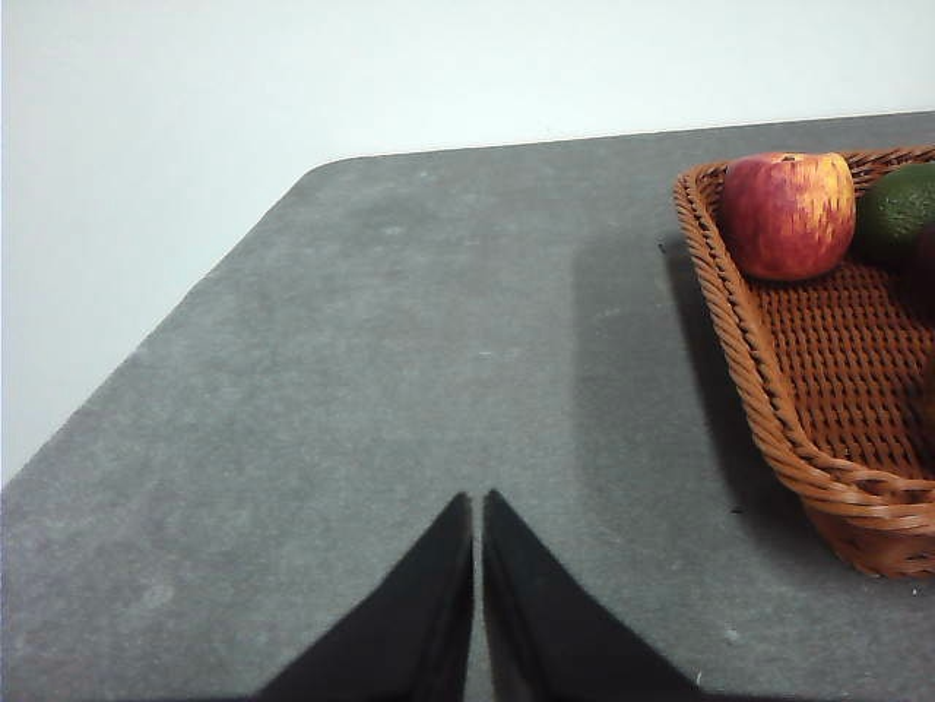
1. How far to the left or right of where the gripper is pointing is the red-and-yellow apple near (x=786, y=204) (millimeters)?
159 millimeters to the right
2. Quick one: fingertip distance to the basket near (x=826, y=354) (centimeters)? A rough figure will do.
~26 centimeters
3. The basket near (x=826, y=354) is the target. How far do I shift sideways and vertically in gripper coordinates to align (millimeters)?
166 millimeters to the right / 43 millimeters down
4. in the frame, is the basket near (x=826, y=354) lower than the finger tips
no
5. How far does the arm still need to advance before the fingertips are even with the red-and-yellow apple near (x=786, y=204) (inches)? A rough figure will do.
~10 inches
